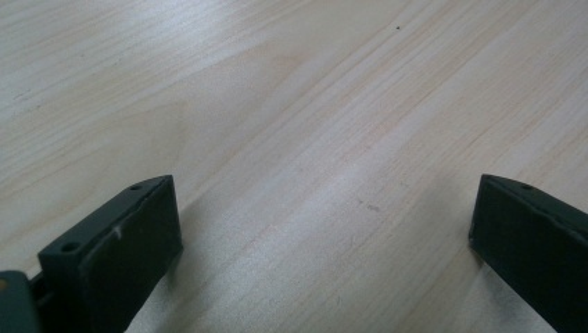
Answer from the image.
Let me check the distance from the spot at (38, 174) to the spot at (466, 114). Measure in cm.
They're about 16.3cm apart.
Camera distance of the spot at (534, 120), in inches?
Looks like 4.6in.
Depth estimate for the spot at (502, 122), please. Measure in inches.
4.6in from the camera.
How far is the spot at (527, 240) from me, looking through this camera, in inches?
That's 2.6in.
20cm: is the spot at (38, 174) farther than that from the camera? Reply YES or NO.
NO
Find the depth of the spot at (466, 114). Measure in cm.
Roughly 11.9cm from the viewpoint.
